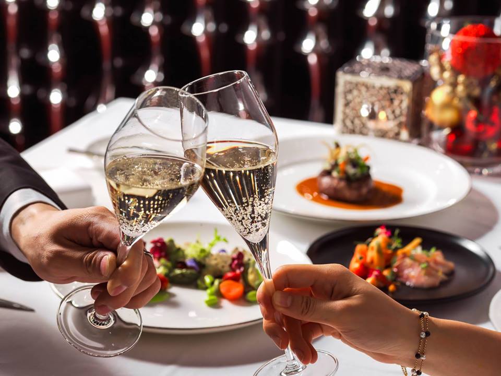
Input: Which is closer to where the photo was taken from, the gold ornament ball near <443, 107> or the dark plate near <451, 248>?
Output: dark plate
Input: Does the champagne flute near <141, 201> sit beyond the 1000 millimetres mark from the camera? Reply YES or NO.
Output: NO
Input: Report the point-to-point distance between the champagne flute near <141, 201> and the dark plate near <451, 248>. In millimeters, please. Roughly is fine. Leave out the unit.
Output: 477
